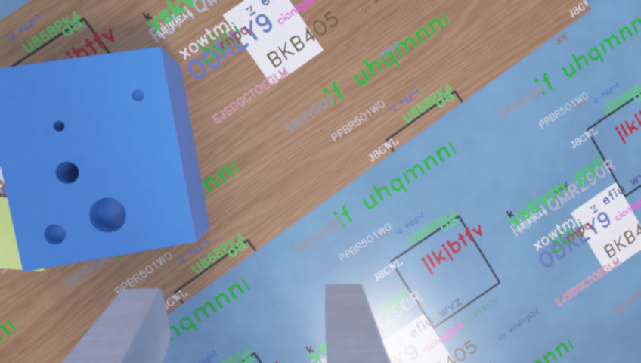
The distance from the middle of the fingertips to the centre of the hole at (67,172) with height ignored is 128 mm.
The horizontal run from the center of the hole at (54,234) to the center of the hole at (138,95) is 103 mm.
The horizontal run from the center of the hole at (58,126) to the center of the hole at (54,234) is 69 mm.
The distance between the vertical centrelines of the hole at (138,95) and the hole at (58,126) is 52 mm.
